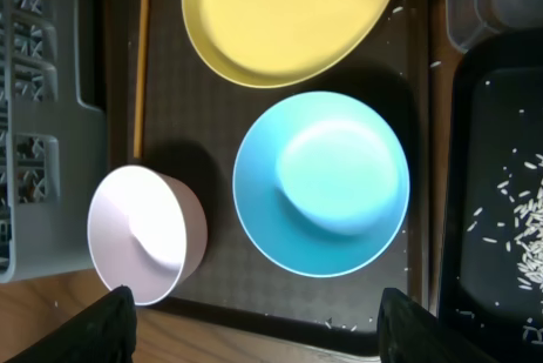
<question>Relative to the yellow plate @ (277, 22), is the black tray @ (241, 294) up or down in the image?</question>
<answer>Down.</answer>
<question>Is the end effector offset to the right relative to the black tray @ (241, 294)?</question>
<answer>Yes.</answer>
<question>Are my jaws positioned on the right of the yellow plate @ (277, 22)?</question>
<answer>No.</answer>
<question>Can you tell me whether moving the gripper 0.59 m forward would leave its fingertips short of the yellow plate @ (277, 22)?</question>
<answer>No.</answer>
